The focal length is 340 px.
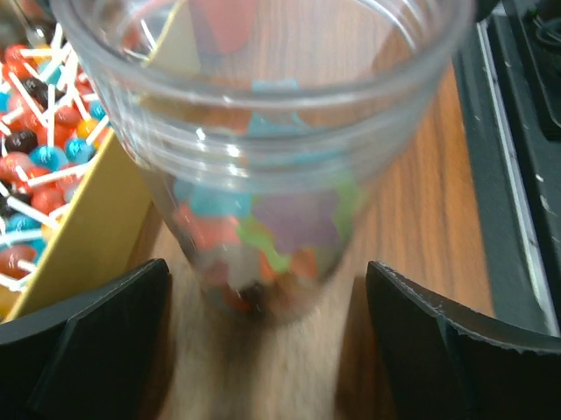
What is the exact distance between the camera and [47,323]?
8.0 centimetres

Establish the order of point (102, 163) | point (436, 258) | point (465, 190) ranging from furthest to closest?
point (465, 190) → point (436, 258) → point (102, 163)

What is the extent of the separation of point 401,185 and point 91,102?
0.170 meters

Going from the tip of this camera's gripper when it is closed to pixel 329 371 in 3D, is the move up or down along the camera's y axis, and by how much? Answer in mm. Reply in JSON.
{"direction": "down", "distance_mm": 38}

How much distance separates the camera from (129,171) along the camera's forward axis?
5.33 inches

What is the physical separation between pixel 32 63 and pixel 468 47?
311 mm

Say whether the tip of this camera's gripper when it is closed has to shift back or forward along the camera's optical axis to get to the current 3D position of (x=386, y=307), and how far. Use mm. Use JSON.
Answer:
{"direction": "back", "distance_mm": 27}

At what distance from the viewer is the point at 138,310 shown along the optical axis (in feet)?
0.382

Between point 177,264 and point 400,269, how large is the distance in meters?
0.102

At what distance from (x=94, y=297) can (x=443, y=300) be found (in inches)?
4.02

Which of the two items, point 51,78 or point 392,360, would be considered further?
point 51,78

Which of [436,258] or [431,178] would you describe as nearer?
[436,258]

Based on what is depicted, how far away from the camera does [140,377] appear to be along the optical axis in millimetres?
118

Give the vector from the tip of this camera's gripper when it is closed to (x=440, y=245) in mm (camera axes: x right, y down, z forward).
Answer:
(83, -9, 17)

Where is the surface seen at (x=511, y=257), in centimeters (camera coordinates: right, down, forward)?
(12.1, 2.4, 18.1)

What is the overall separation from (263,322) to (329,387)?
0.117ft

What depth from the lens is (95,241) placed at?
117 millimetres

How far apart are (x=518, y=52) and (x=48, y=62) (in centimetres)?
30.7

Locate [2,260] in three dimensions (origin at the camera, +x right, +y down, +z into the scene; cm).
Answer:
(-11.2, 1.9, 13.3)

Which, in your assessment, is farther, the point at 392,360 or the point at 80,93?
the point at 80,93

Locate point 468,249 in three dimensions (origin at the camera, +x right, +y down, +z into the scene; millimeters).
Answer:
(88, 18, 164)

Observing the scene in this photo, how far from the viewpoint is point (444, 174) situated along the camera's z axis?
0.612 ft

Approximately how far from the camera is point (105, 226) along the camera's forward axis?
4.82 inches

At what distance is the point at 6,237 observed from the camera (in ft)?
0.446

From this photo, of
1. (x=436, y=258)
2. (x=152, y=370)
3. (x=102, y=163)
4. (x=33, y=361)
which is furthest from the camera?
(x=436, y=258)

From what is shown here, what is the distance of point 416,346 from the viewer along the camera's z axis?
0.310 ft

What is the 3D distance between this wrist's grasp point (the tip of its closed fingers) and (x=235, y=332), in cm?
2.9
